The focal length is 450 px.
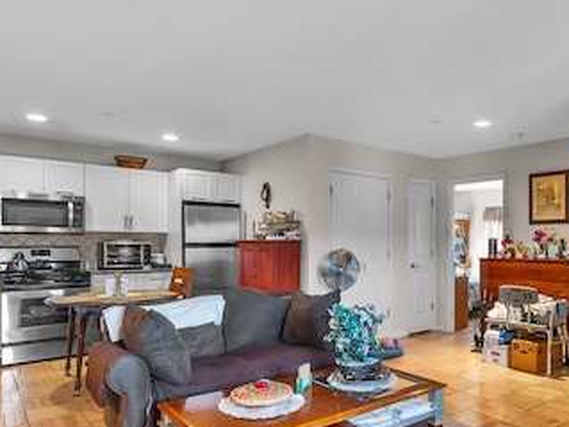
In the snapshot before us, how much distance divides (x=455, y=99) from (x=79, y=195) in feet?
13.9

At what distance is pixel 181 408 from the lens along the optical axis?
83.9 inches

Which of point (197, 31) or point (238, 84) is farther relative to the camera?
point (238, 84)

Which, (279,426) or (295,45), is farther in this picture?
(295,45)

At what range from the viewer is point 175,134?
540 centimetres

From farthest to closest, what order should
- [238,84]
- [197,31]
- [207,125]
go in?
[207,125]
[238,84]
[197,31]

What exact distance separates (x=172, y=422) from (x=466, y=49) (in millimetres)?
2590

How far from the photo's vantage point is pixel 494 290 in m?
4.69

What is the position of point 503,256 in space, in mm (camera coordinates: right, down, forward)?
(2512, 481, 4719)

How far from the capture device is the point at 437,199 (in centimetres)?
603

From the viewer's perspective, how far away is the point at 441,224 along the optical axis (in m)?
5.95

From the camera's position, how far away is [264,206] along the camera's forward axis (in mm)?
5717

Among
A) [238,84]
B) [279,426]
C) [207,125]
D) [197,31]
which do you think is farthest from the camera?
[207,125]

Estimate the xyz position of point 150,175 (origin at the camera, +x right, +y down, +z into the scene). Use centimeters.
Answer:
(-152, -43, 609)

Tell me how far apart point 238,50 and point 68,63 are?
46.0 inches

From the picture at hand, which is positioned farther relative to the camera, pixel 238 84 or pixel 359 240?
pixel 359 240

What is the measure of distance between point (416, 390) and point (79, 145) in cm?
522

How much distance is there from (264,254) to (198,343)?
2.06 metres

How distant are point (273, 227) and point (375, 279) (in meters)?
1.38

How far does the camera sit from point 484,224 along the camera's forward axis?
25.9 feet

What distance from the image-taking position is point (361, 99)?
147 inches

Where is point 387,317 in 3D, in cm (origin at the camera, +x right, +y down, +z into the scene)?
(133, 130, 546)

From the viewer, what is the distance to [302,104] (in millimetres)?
3994
